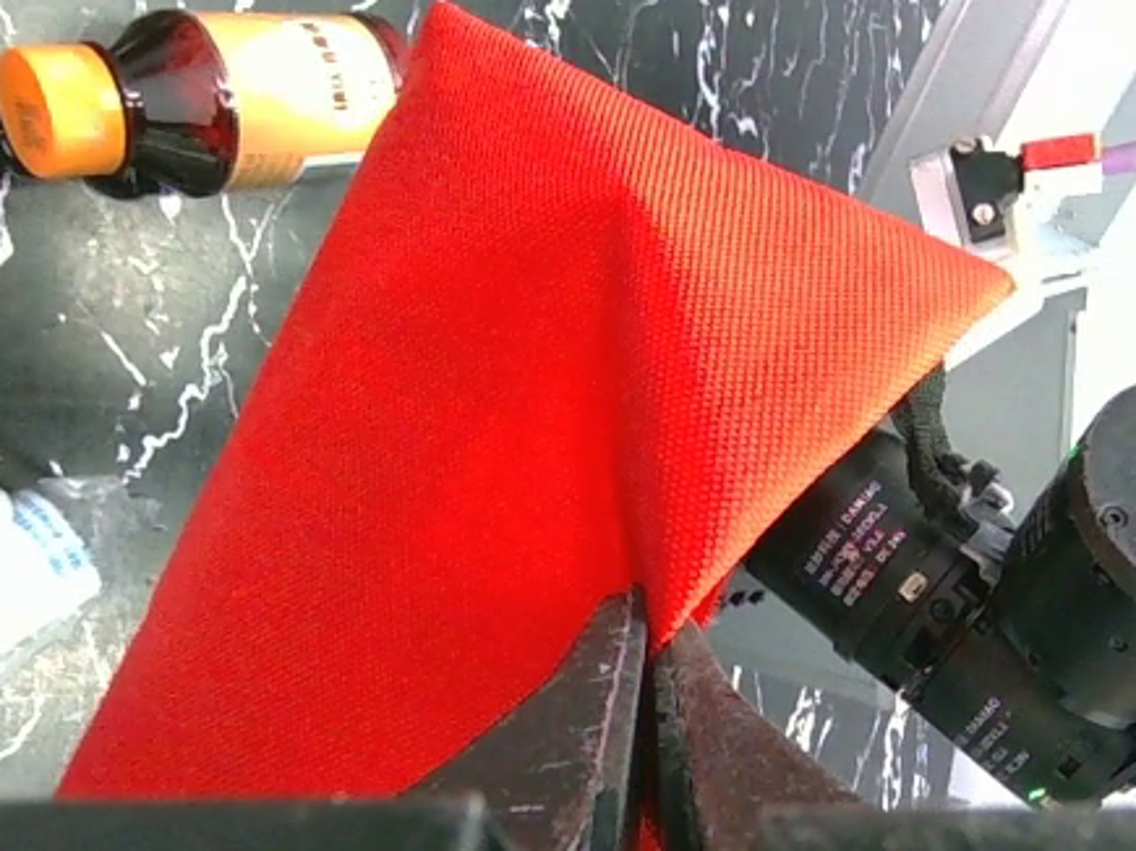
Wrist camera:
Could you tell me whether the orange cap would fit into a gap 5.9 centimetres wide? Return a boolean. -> true
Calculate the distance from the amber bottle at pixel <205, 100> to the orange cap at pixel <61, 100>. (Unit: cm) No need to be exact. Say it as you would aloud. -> three centimetres
